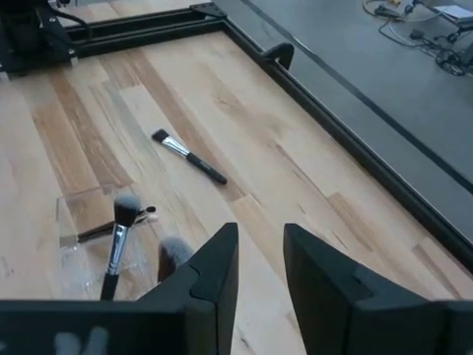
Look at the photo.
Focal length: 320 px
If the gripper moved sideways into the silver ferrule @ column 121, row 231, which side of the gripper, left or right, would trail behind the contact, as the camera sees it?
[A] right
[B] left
A
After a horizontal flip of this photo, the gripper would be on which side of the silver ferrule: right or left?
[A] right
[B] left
B
